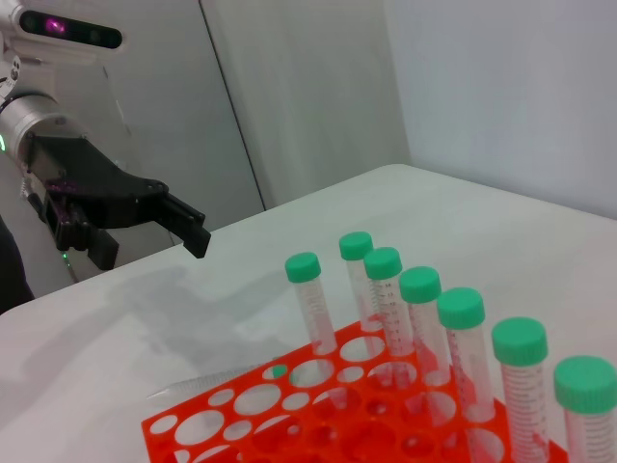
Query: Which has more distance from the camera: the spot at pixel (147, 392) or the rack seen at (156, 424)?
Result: I think the spot at pixel (147, 392).
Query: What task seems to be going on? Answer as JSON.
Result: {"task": "placing capped tubes in a rack"}
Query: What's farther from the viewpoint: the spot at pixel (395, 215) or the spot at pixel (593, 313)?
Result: Farther: the spot at pixel (395, 215)
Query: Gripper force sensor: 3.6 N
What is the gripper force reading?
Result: 3.6 N
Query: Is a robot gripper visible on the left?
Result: Yes, there is a black gripper on the left.
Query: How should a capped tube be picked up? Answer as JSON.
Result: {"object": "capped tube", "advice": "Grip it gently by the cap or upper body and lift it straight up out of its hole."}
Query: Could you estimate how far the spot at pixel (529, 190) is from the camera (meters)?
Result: It's about 0.691 metres away.
